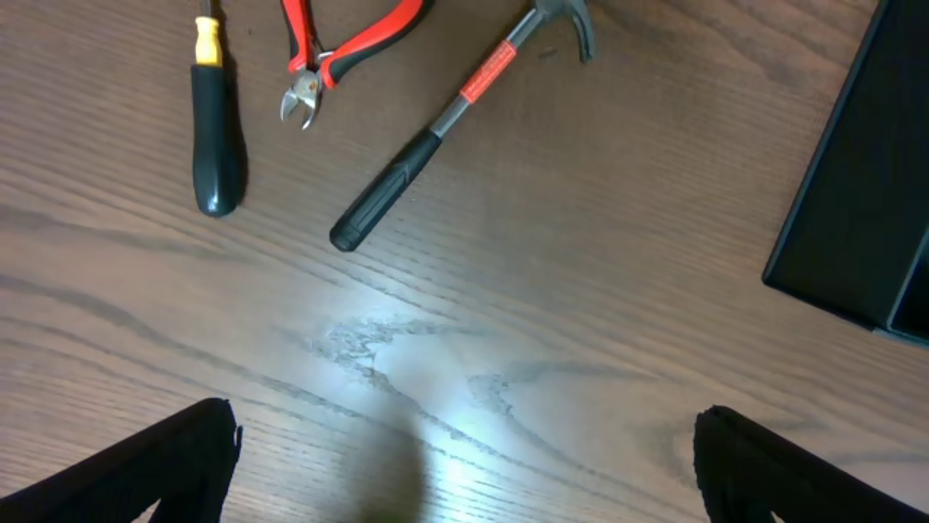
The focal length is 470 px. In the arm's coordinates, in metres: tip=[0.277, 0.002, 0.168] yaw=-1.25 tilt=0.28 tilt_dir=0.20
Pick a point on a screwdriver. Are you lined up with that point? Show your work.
Screwdriver: pixel (218, 154)
Where the gripper would land: (454, 265)
Offset right in the picture ≈ -0.122 m
Offset up in the picture ≈ 0.060 m
Picture right, in the arm's axes = (cos(yaw), sin(yaw)) = (cos(-1.25), sin(-1.25)) = (0.315, -0.949)
Picture up, in the arm's axes = (-sin(yaw), cos(yaw)) = (0.949, 0.315)
Move = offset right × picture right + offset up × picture up = -0.122 × (0.315, -0.949) + 0.060 × (0.949, 0.315) = (0.019, 0.135) m
New position = tip + move = (0.277, 0.002) + (0.019, 0.135) = (0.296, 0.137) m
Distance to move = √(0.019² + 0.135²) = 0.136 m
Lined up (within 0.02 m)? 0.136 ≥ 0.02, so no
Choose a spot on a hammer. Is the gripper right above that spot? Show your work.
Hammer: pixel (356, 224)
Where the gripper would land: (454, 265)
Offset right in the picture ≈ -0.054 m
Offset up in the picture ≈ 0.023 m
Picture right, in the arm's axes = (cos(yaw), sin(yaw)) = (cos(-1.25), sin(-1.25)) = (0.315, -0.949)
Picture up, in the arm's axes = (-sin(yaw), cos(yaw)) = (0.949, 0.315)
Move = offset right × picture right + offset up × picture up = -0.054 × (0.315, -0.949) + 0.023 × (0.949, 0.315) = (0.005, 0.058) m
New position = tip + move = (0.277, 0.002) + (0.005, 0.058) = (0.282, 0.060) m
Distance to move = √(0.005² + 0.058²) = 0.058 m
Lined up (within 0.02 m)? 0.058 ≥ 0.02, so no
